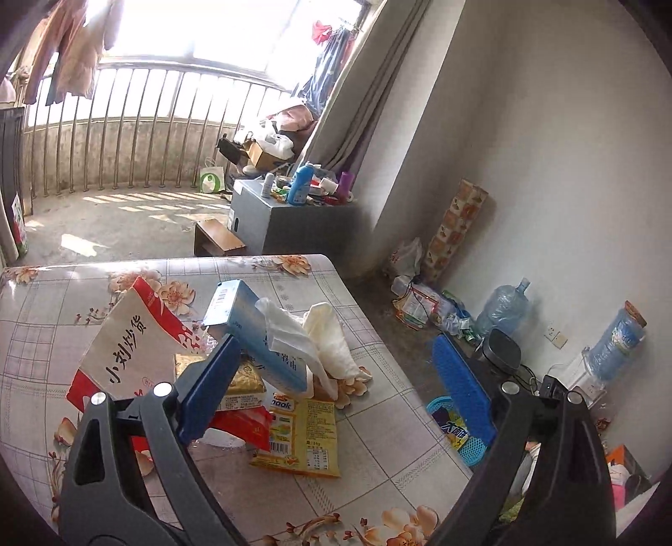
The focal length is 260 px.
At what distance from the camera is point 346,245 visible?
5.260 feet

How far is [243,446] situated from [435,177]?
168.0cm

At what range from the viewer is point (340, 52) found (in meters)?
1.461

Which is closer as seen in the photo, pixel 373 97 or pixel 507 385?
pixel 507 385

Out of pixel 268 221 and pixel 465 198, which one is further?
pixel 465 198

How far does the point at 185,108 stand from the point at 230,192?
2.830 ft

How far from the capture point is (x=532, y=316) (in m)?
1.299

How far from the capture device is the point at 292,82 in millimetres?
1942

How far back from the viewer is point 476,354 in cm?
115.9

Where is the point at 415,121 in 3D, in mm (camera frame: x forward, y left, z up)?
(1166, -410, 770)

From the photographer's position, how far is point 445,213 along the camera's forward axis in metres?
1.520

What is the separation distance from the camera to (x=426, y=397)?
0.938 m

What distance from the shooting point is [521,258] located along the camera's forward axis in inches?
52.95

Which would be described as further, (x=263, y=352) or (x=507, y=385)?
(x=263, y=352)

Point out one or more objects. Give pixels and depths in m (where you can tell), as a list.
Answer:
- basket (475, 450)
- flower-patterned table (378, 420): 0.299 m
- yellow wrapper (307, 437): 0.237 m
- blue tissue box (261, 336): 0.246 m
- red packet (244, 424): 0.183 m
- red-and-white bag (126, 345): 0.171 m

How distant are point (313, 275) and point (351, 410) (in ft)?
0.970

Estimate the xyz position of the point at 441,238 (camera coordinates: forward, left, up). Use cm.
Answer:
(156.8, -66.5, 18.4)

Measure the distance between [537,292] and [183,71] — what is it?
9.810 feet
